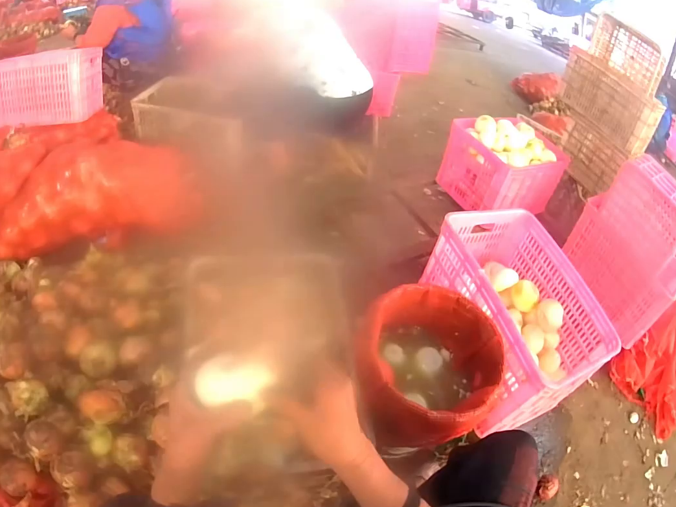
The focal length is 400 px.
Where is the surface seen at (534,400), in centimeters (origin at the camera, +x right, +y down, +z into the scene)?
(44.9, 31.2, 75.6)

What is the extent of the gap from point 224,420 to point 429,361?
607mm

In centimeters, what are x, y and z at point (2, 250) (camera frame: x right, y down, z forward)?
(-106.4, -0.1, 94.8)

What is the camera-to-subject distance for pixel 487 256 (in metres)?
1.178

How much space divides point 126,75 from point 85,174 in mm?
869

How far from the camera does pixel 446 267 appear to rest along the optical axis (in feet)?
3.305

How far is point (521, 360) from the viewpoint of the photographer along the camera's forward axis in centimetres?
75.5

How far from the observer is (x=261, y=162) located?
55.24 inches

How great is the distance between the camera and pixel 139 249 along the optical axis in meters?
1.179

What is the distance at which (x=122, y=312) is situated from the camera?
0.889 meters

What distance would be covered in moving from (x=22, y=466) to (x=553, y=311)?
4.265 feet

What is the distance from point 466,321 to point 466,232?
29.2 cm

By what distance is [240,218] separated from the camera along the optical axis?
1.349 metres

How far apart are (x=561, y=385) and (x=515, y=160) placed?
849 millimetres

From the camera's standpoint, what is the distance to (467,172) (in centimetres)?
143.5

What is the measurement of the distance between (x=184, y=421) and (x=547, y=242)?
3.425ft

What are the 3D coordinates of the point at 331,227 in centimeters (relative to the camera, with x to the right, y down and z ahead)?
(-2.7, -10.1, 156.6)

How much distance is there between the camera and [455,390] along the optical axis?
840mm
